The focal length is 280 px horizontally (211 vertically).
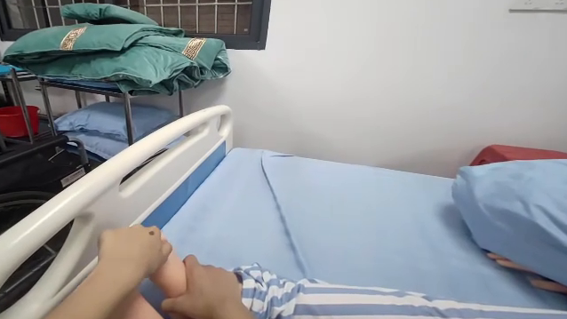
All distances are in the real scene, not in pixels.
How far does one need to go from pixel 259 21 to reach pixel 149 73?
26.46 inches

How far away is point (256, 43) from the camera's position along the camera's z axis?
3.900 feet

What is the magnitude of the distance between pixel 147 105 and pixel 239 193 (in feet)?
3.027

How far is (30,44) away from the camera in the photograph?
857mm

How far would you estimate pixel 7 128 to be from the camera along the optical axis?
1.368 meters

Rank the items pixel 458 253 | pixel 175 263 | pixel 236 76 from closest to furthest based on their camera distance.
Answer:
1. pixel 175 263
2. pixel 458 253
3. pixel 236 76

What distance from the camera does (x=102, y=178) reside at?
373 millimetres

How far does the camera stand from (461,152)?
1511 millimetres

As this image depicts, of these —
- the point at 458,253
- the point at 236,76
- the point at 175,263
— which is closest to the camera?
the point at 175,263

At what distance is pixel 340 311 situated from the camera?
481 mm

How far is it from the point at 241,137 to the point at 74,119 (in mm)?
930

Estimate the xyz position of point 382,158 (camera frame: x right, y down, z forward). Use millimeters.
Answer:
(453, -25, 1489)

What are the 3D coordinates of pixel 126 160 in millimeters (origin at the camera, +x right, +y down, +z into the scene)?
(-256, 5, 418)

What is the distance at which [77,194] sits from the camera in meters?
0.339

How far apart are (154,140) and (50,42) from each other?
98.6 centimetres

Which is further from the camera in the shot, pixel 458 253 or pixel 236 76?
pixel 236 76

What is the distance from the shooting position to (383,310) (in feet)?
1.627

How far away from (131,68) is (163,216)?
606 mm

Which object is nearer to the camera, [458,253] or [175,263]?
[175,263]

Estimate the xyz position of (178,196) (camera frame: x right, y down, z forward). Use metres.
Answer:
(-0.254, 0.119, 0.670)

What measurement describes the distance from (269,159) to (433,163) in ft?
3.026

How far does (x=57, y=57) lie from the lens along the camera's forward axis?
2.923 ft
